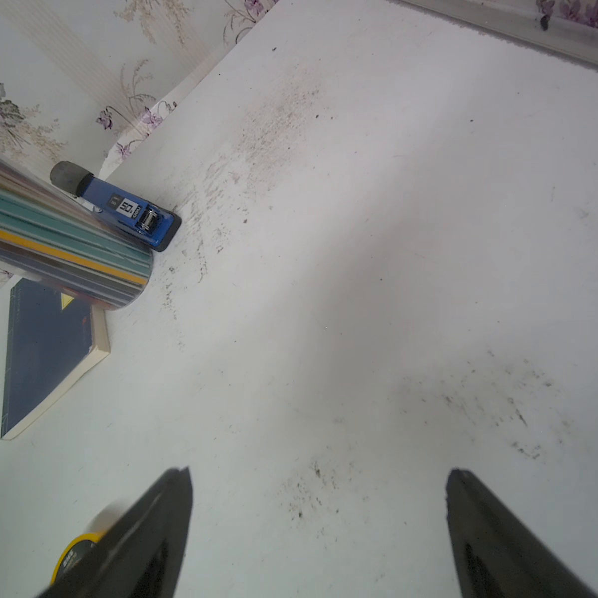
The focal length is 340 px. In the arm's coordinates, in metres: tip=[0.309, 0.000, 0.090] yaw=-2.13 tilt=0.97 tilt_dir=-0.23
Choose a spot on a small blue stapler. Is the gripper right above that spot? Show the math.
Small blue stapler: pixel (135, 214)
Going straight down, the gripper lands at: (386, 478)
Error right in the image ≈ -0.202 m
Error up in the image ≈ 0.195 m
Image right, in the arm's axes = (cos(yaw), sin(yaw)) = (cos(-2.13), sin(-2.13)) = (-0.531, -0.848)
Image up, in the arm's axes = (-sin(yaw), cos(yaw)) = (0.848, -0.531)
Move = error right × image right + error up × image up = -0.202 × (-0.531, -0.848) + 0.195 × (0.848, -0.531) = (0.273, 0.068) m
Target = tip + move = (0.309, 0.000) + (0.273, 0.068) = (0.582, 0.068) m
Length of the move = √(0.273² + 0.068²) = 0.281 m
Lined up (within 0.02 m)? 0.281 ≥ 0.02, so no
